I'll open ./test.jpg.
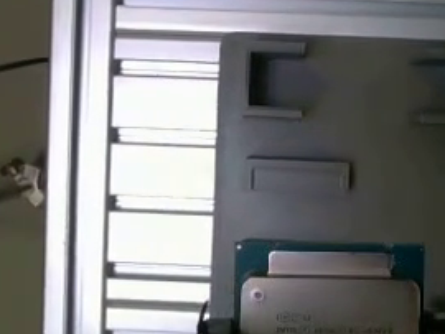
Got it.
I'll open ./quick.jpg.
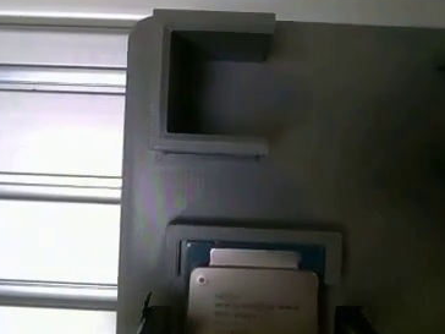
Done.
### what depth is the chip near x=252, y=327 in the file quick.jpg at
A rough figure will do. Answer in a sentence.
The chip near x=252, y=327 in the file quick.jpg appears at a camera distance of 154 millimetres.

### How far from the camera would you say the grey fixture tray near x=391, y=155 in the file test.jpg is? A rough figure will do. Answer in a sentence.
The grey fixture tray near x=391, y=155 in the file test.jpg appears at a camera distance of 363 millimetres.

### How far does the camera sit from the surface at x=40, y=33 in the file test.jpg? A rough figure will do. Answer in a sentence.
From the lens, the surface at x=40, y=33 in the file test.jpg is about 1204 millimetres away.

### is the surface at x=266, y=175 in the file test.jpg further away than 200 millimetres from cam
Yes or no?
yes

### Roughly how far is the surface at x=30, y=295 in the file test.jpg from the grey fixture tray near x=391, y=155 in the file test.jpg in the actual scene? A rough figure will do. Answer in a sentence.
The 3D distance between the surface at x=30, y=295 in the file test.jpg and the grey fixture tray near x=391, y=155 in the file test.jpg comes to 1024 millimetres.

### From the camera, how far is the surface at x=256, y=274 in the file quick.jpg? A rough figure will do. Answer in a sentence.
The depth of the surface at x=256, y=274 in the file quick.jpg is 155 millimetres.

